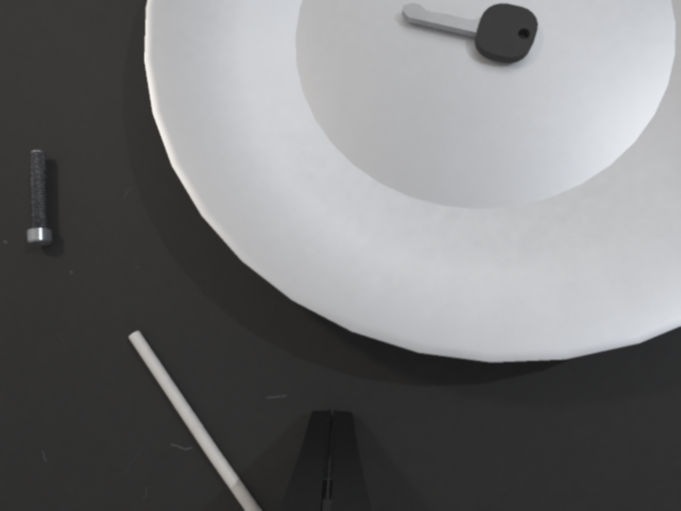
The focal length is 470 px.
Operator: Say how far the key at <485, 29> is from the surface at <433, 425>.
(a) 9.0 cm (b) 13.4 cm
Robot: b
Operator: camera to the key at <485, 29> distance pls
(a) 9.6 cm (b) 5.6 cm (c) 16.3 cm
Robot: c
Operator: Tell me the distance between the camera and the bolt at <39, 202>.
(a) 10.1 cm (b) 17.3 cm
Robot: b
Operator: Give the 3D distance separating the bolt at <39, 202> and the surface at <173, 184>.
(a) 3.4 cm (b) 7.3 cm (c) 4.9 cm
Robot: c
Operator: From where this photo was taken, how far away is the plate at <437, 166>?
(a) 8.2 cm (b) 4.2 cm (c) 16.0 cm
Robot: c
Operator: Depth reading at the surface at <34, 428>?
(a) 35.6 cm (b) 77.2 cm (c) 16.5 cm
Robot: c
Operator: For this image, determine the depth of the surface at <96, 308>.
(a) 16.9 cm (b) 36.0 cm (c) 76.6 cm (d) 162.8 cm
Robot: a
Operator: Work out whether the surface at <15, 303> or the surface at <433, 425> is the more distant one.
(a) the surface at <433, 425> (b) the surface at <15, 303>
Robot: b
